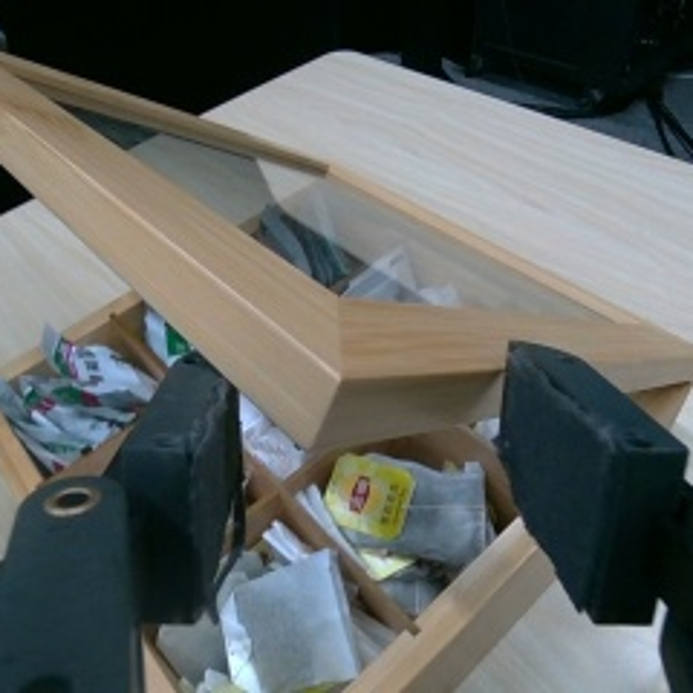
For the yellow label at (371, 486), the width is 3.0cm.
